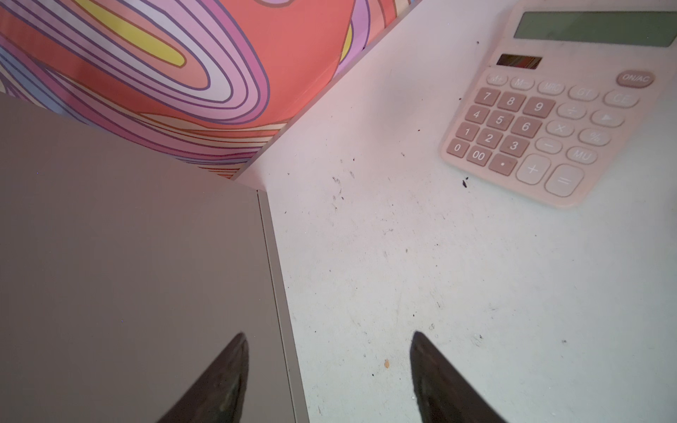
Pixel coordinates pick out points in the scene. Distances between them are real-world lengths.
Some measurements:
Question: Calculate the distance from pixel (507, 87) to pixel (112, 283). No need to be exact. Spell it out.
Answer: four hundred millimetres

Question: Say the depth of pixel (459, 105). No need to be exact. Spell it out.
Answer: two hundred seventy millimetres

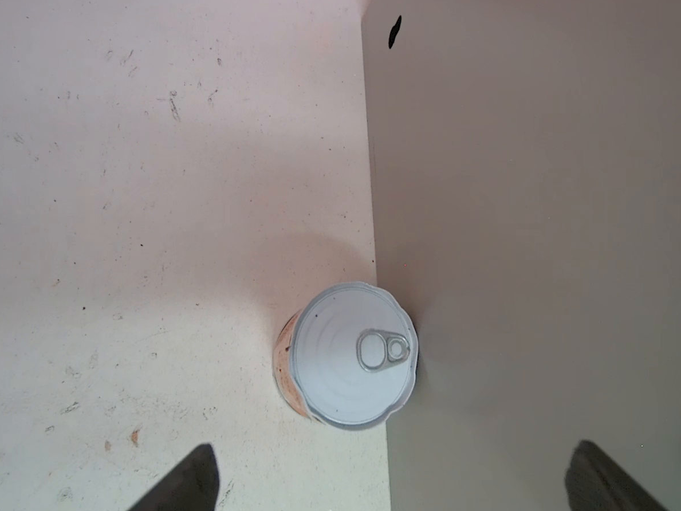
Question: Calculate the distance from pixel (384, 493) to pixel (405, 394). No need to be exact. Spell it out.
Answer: eighty-five millimetres

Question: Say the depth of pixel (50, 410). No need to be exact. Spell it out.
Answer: two hundred twenty-four millimetres

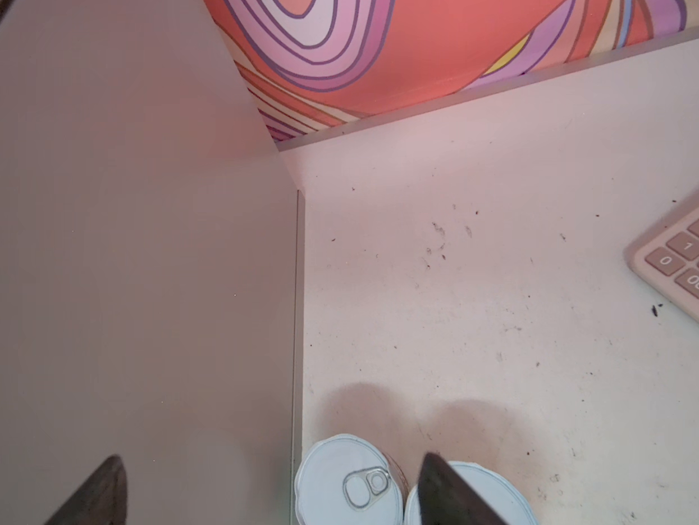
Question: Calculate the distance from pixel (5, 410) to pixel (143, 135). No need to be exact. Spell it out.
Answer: one hundred twenty-nine millimetres

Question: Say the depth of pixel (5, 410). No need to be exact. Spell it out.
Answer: ninety-one millimetres

